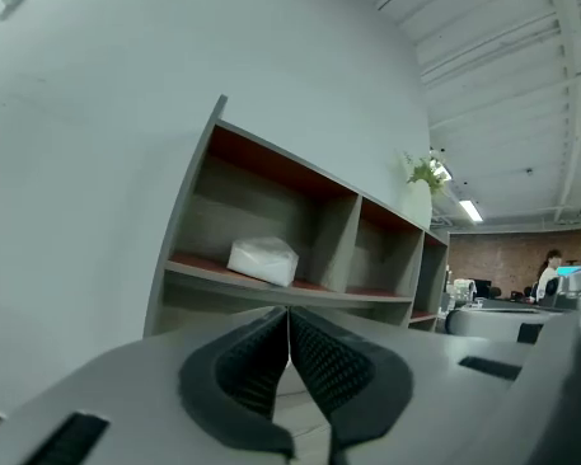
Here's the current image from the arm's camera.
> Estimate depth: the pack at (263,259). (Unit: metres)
about 0.286 m
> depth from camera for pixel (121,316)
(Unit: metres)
about 0.284 m
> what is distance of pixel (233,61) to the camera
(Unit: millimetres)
about 368 mm
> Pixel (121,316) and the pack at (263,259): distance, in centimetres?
about 31.0 cm
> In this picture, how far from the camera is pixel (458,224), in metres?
about 4.064 m
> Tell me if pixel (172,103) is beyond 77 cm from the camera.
no
